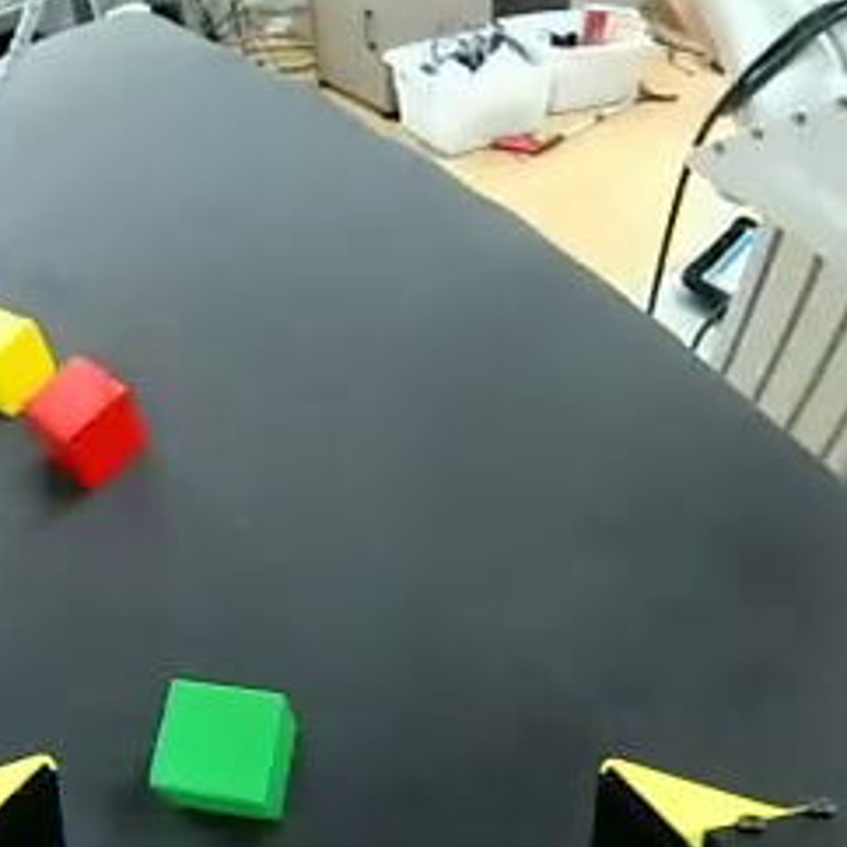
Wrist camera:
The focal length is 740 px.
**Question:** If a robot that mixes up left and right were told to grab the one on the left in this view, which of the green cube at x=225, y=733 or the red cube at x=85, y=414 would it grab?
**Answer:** the green cube

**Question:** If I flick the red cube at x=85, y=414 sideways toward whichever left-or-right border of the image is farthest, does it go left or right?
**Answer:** right

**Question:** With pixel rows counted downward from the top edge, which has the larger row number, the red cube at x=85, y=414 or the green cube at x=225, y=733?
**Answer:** the green cube

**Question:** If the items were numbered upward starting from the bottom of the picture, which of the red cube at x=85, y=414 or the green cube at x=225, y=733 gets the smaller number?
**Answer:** the green cube

